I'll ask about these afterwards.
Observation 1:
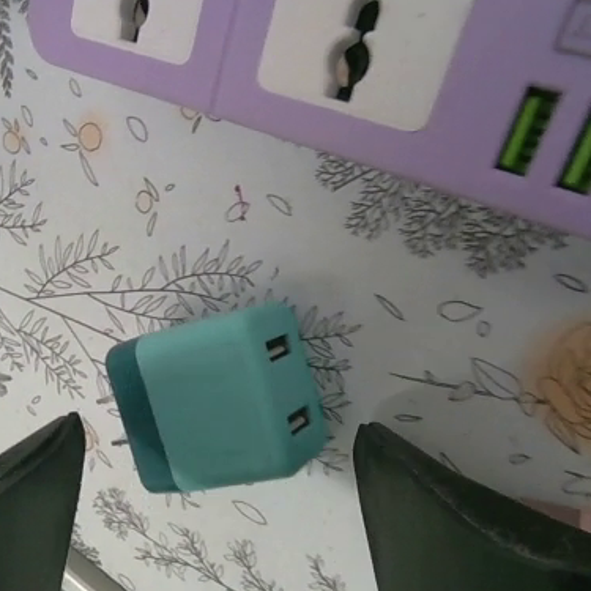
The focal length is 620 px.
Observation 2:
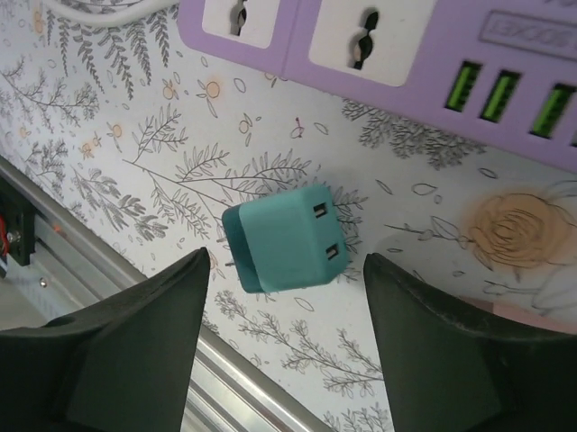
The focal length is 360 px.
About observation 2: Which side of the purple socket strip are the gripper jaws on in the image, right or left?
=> Left.
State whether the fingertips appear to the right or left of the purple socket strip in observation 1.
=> Left.
